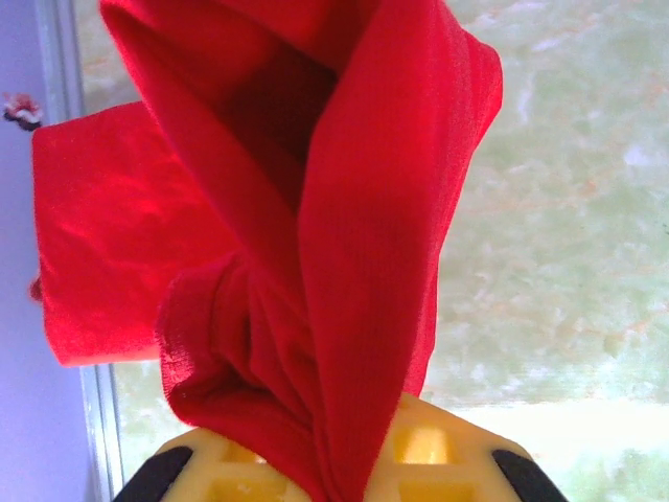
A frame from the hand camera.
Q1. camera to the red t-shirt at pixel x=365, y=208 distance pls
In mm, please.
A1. 69 mm

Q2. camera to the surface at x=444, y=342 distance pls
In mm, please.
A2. 355 mm

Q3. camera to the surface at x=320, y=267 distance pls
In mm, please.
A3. 69 mm

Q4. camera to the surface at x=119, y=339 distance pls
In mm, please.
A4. 321 mm

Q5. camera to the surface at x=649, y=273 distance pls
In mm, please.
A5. 333 mm

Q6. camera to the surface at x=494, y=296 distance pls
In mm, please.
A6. 348 mm

